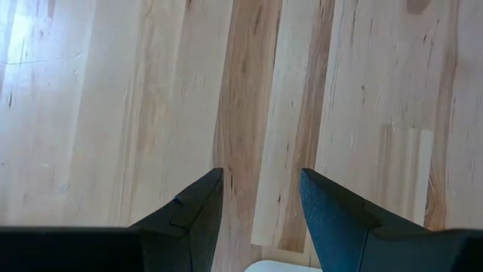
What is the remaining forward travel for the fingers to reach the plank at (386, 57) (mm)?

114 mm.

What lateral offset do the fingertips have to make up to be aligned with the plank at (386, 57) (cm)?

Right by 11 cm.

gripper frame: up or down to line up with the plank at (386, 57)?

Up.

